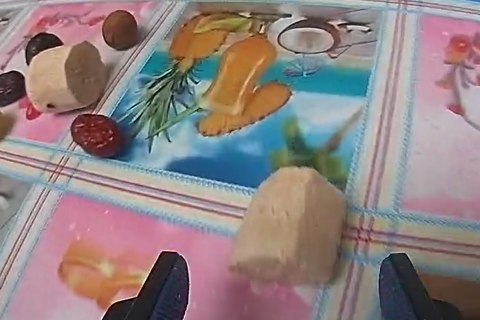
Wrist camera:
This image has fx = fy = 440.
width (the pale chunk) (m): 0.033
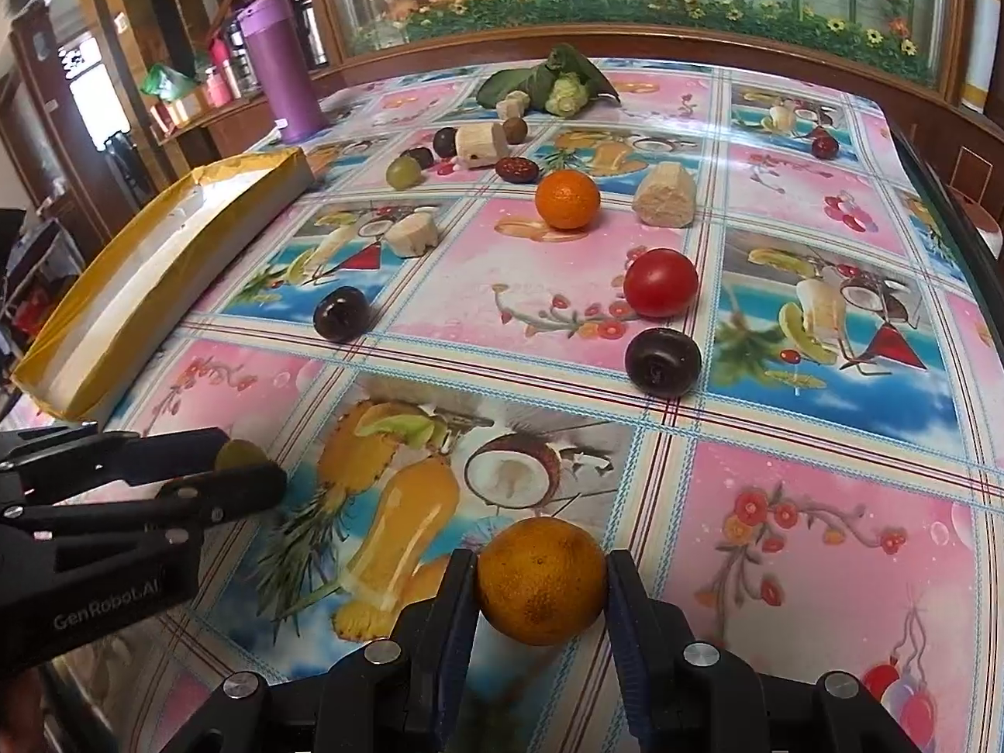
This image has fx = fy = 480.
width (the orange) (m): 0.029
